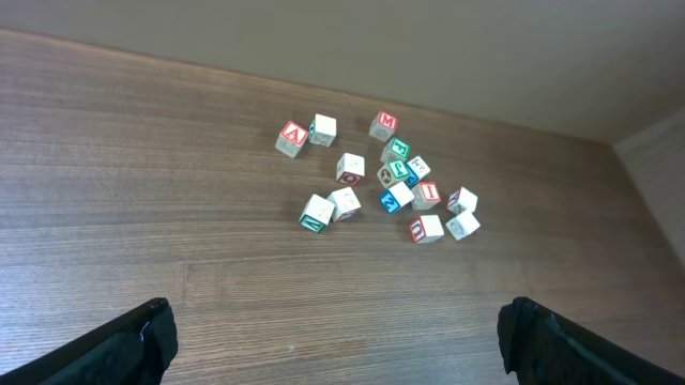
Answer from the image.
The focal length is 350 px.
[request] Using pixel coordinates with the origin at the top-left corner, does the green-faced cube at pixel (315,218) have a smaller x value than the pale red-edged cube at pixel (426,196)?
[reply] Yes
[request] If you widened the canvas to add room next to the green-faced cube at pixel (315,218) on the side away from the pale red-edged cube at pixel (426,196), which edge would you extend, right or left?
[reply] Left
